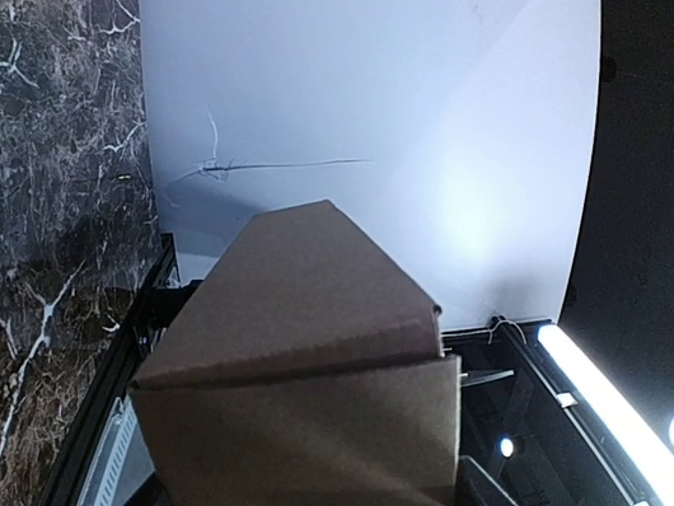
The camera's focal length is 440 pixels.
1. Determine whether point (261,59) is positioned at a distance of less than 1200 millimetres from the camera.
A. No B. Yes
B. Yes
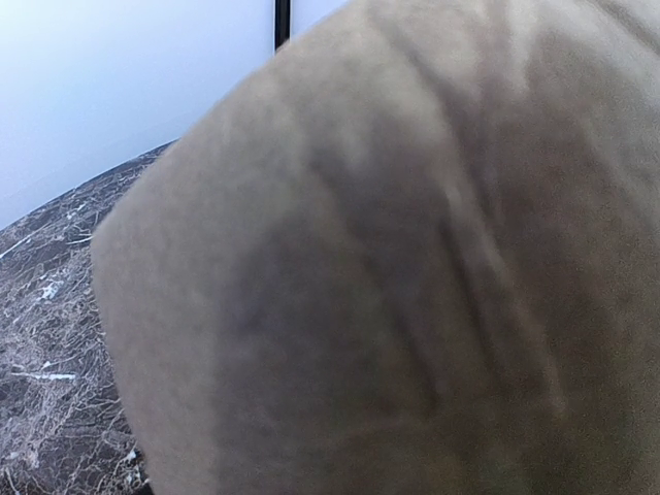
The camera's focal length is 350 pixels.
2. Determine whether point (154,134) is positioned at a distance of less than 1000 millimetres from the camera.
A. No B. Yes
B. Yes
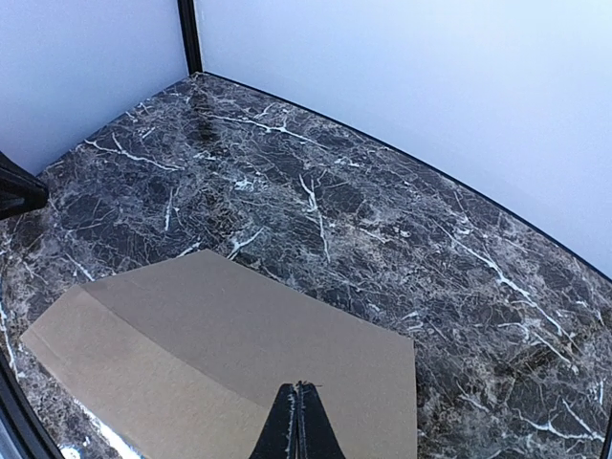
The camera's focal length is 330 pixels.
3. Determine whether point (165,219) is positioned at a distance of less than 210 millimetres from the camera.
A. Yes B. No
B. No
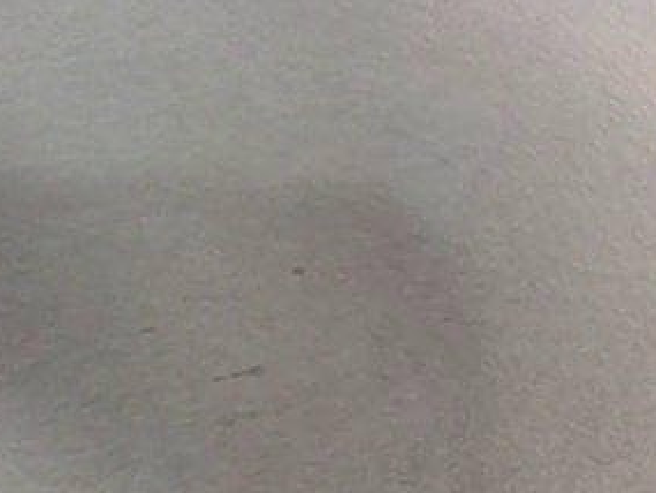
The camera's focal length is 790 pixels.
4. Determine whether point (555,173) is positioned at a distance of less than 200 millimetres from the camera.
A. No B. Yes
B. Yes
